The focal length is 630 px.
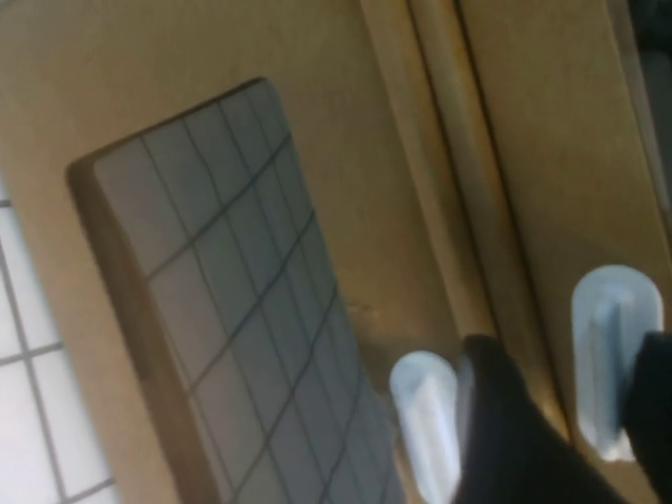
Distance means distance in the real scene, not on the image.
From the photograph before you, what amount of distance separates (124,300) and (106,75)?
6.3cm

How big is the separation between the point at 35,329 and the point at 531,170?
16.0 centimetres

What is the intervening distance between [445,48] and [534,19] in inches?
0.66

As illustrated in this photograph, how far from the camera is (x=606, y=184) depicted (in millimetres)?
119

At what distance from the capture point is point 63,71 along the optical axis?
0.168m

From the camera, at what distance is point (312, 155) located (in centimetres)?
14.0

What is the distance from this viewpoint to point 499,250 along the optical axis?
0.425 ft

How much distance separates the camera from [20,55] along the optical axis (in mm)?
174

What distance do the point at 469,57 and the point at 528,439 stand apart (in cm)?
8.1

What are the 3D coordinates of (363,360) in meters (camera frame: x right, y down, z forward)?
(0.008, 0.024, 0.148)

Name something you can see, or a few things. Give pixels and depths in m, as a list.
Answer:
- white handle (613, 357): 0.117 m

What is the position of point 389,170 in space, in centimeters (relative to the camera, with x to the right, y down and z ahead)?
(1.3, -1.9, 13.2)

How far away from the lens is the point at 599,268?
12.3cm

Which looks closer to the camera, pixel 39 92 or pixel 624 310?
pixel 624 310

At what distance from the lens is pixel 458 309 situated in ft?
0.436

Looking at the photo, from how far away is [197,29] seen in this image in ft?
0.476

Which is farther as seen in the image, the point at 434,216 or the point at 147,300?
the point at 147,300

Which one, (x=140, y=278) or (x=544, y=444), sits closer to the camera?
(x=544, y=444)
